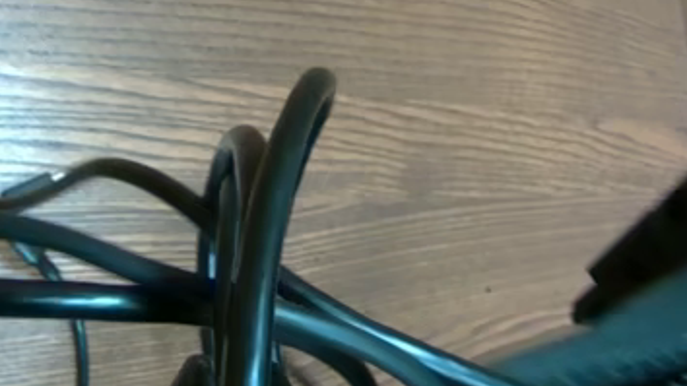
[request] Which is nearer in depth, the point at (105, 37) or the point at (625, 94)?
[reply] The point at (105, 37)
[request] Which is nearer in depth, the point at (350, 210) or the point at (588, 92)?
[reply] The point at (350, 210)
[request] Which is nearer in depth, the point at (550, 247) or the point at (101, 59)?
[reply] The point at (101, 59)
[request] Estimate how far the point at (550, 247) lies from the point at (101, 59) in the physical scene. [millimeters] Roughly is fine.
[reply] About 409mm
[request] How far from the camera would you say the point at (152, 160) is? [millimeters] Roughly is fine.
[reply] About 322mm
